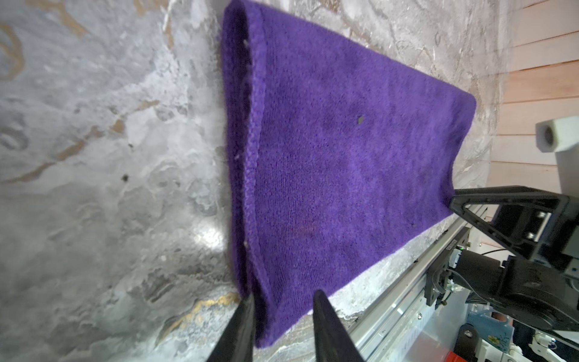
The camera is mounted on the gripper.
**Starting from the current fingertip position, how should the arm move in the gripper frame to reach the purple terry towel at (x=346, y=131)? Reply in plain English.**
Relative to the gripper's fingertips, the purple terry towel at (x=346, y=131) is positioned 4.3 cm to the right, 5.9 cm up and 7.1 cm forward.

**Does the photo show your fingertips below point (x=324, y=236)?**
Yes.

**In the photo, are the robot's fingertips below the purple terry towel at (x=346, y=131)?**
Yes.

